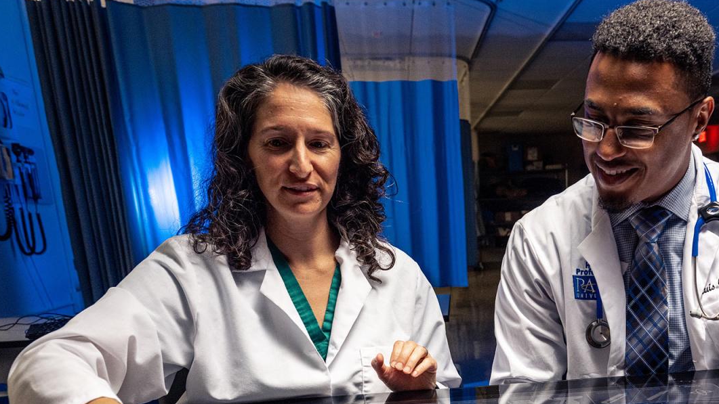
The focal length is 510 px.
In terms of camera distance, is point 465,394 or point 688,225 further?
point 688,225

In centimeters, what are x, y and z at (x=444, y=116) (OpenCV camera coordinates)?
(67, -66, 390)

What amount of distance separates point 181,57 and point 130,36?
0.97ft

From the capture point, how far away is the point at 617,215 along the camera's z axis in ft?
4.28

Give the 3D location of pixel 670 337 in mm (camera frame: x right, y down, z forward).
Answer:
(777, 338, 1180)

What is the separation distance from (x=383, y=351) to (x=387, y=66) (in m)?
2.95

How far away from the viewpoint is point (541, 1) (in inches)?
156

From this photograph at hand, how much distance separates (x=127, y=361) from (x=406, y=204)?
2.85 metres

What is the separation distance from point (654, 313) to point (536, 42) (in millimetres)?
4261

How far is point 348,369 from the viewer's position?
1.29 metres

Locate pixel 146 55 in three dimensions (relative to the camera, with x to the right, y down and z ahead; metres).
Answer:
(-1.22, -0.85, 3.23)

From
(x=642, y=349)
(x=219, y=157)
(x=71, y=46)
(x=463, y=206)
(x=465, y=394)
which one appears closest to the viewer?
(x=465, y=394)

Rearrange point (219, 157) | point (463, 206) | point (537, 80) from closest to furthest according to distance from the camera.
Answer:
point (219, 157) < point (463, 206) < point (537, 80)

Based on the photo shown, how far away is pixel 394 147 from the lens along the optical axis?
12.5ft

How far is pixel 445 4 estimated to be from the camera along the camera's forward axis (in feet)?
13.4

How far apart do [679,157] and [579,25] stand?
3770mm

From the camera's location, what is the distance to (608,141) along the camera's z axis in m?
1.14

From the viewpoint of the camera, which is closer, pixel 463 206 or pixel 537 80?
pixel 463 206

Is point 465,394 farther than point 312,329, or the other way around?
point 312,329

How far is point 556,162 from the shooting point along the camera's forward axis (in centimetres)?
926

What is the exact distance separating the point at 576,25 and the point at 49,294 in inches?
178

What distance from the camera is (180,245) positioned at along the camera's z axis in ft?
4.63

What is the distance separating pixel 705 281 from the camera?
3.88 ft
